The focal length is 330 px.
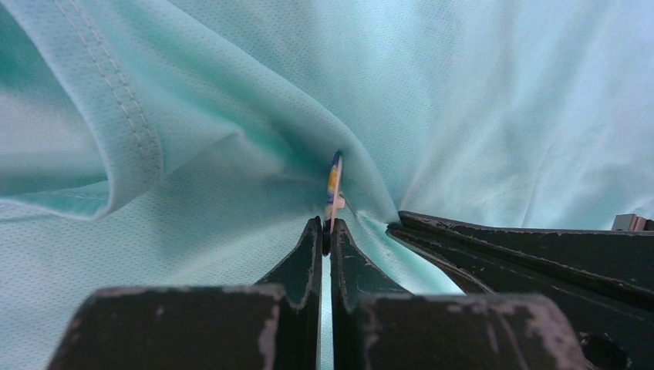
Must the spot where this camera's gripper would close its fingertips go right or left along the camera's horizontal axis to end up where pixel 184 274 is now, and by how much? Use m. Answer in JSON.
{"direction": "left", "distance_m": 0.057}

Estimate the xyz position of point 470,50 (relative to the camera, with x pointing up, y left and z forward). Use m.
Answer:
(0.071, -0.072, 0.172)

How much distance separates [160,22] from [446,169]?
0.150 m

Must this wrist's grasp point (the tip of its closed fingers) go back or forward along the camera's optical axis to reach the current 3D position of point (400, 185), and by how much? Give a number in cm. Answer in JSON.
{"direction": "forward", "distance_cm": 2.1}

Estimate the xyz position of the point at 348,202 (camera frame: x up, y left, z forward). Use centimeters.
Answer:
(-0.7, -0.7, 15.1)

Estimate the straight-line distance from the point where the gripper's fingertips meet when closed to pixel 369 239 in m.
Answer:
0.025

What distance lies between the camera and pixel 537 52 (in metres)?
0.196

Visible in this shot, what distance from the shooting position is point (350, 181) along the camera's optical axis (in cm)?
14.3

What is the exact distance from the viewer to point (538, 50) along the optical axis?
19.7cm

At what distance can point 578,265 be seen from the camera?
0.094 metres

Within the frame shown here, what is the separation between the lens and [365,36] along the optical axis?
0.143 metres

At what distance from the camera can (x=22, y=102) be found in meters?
0.096

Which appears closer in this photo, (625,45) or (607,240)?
(607,240)

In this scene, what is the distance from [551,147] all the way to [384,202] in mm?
158

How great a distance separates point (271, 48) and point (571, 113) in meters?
0.216

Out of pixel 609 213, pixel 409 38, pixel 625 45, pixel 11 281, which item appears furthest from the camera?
pixel 609 213

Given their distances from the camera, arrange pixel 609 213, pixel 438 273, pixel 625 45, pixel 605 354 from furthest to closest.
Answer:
pixel 609 213 → pixel 625 45 → pixel 438 273 → pixel 605 354

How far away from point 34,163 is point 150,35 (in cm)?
5.3

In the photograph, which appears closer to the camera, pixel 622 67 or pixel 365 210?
pixel 365 210

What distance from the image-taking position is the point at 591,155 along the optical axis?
0.253 meters

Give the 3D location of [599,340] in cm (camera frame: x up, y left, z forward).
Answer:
(-3.9, -6.8, 8.4)

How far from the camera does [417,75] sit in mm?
161

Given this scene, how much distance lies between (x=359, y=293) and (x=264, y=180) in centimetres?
7.4

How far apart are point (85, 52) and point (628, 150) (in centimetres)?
36.6

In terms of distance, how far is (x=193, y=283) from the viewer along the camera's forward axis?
13.5 cm

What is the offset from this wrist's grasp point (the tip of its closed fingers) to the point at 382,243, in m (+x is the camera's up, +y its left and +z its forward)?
(-0.010, -0.027, 0.016)
